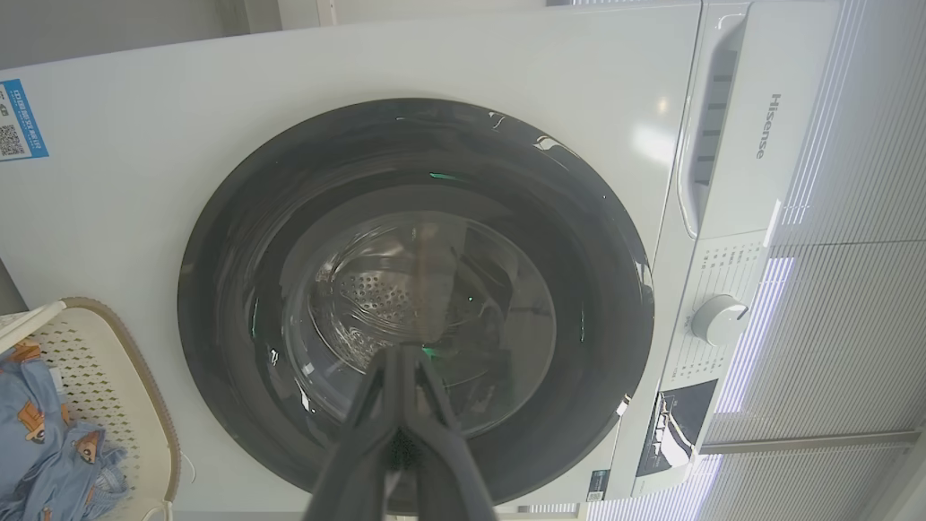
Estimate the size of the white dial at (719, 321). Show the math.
Physical size ≈ 5.1 cm
Edge pixels: (707, 342), (734, 297)
Apparent size = √((734 - 707)² + (342 - 297)²) = 52 px
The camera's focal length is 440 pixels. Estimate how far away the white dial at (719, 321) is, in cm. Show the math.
Depth = focal length × physical size / apparent size = 440 × 5.1 / 52 = 43.2 cm
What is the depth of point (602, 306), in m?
0.417
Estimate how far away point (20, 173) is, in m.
0.403
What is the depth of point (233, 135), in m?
0.379
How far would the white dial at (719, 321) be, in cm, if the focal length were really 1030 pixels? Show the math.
Depth = focal length × physical size / apparent size = 1030 × 5.1 / 52 = 101.0 cm
